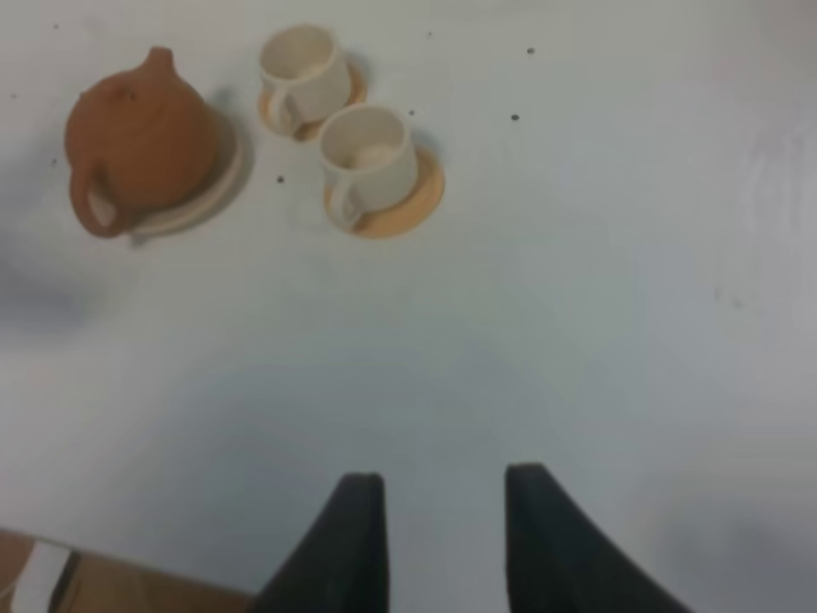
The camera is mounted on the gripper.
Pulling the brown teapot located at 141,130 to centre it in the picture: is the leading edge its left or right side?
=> right
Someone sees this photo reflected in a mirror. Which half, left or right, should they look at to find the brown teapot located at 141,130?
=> right
